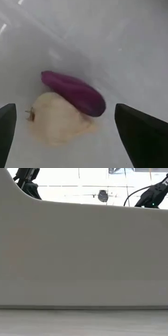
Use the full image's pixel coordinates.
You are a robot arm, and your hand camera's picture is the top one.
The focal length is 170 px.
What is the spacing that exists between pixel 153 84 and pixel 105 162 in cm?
9.4

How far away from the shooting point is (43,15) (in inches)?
5.55

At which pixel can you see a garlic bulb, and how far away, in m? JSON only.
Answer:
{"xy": [58, 123], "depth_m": 0.128}

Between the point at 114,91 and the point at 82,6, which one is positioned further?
the point at 114,91

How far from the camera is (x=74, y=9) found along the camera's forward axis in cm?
14.8

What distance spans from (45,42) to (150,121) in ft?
0.33

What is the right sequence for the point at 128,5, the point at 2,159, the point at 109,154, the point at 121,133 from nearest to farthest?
the point at 2,159, the point at 121,133, the point at 128,5, the point at 109,154

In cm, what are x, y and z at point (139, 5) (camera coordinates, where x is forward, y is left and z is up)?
(16.5, -4.8, 7.0)

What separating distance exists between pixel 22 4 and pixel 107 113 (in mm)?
126

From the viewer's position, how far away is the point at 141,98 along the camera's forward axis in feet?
0.61

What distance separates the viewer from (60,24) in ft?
0.48

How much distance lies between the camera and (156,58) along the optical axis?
0.18 m

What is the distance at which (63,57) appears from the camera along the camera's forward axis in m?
0.15

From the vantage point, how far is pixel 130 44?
0.559ft

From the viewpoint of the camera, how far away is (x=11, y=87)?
0.473 feet

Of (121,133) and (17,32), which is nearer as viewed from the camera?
(121,133)

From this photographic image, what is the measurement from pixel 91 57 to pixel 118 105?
0.203 ft

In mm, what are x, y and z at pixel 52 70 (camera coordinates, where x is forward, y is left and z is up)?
(153, 29, 12)
